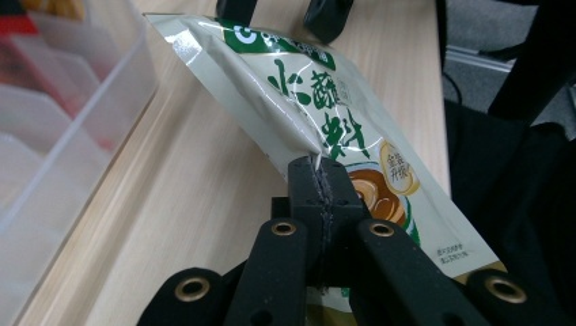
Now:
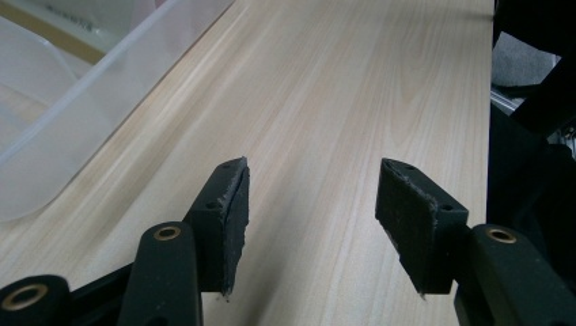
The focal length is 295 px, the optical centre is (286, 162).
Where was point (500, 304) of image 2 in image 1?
on the gripper
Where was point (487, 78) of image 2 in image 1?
[436, 95]
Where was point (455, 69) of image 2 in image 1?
[400, 96]
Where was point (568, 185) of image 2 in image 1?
[561, 179]
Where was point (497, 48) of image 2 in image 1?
[477, 13]
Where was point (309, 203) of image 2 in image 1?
hidden
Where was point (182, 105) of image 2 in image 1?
[111, 228]
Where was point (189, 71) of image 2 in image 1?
[115, 187]
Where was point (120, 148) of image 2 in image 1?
[49, 298]
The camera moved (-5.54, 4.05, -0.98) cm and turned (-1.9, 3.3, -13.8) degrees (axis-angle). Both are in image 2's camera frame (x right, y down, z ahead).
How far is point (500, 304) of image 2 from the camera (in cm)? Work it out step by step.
Match in image 1: it moves with the camera, so can't triangulate
Estimated depth ≈ 5.2 cm
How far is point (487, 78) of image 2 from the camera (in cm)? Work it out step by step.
Match in image 1: (436, 95)
Lens distortion: small
With the camera's turn undone = (436, 95) rotated by (1.9, -3.3, 13.8) degrees = (429, 122)
Parallax in x = 429 - 487 = -58 px
Pixels from centre = 429 - 286 = 143 px
Depth = (focal length × move right - pixels from centre × move ahead) / parallax = (295 × (-5.54) - 143 × (-0.98)) / (-58) = (-1634.3 - (-140.14)) / (-58) = -1494.16 / (-58) = 25.8 cm
